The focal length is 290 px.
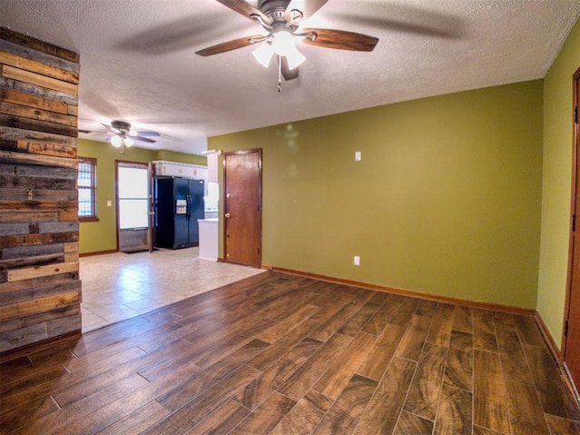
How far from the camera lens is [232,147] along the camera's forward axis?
5361mm

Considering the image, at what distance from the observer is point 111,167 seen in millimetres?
6472

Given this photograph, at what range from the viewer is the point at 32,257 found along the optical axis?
227cm

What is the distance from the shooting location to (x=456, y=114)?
131 inches

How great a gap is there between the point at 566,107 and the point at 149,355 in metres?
3.79

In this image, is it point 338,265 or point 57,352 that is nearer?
point 57,352

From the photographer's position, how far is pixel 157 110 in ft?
13.3

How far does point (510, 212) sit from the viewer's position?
3.10 meters

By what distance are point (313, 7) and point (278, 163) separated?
3.22 m

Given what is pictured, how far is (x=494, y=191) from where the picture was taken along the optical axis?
3170 mm

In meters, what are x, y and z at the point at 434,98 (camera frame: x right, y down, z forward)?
(1.72, -1.42, 3.45)

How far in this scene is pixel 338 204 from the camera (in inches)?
165

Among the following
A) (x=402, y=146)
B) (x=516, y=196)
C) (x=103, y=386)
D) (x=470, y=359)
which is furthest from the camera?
(x=402, y=146)

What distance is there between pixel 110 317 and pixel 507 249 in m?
4.24

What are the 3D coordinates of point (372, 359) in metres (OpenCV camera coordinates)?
(0.64, 1.09, 2.22)

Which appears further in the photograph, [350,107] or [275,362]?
[350,107]

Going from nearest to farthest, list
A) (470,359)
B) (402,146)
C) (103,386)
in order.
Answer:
1. (103,386)
2. (470,359)
3. (402,146)

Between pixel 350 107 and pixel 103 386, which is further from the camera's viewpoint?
pixel 350 107

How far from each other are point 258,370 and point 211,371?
0.33 metres

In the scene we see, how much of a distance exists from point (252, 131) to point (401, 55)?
302 centimetres

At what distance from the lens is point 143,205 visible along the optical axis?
7.16 metres

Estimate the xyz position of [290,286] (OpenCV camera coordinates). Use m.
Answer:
(0.01, 0.96, 4.03)

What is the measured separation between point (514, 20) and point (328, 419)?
9.38ft
